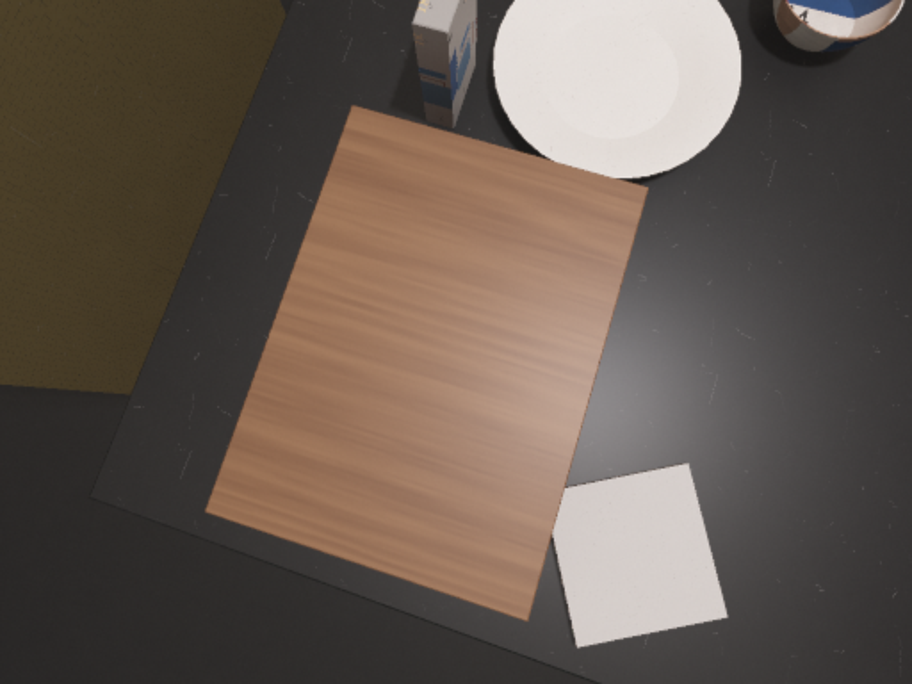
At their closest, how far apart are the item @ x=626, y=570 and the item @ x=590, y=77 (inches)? 8.1
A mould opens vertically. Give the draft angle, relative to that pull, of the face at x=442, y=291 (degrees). 90
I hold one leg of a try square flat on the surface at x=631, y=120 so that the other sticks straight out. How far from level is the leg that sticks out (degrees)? 90
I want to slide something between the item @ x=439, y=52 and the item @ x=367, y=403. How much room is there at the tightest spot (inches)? 2.2
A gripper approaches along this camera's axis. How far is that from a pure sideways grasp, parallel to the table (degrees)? 82
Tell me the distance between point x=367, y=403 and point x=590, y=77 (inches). 12.3
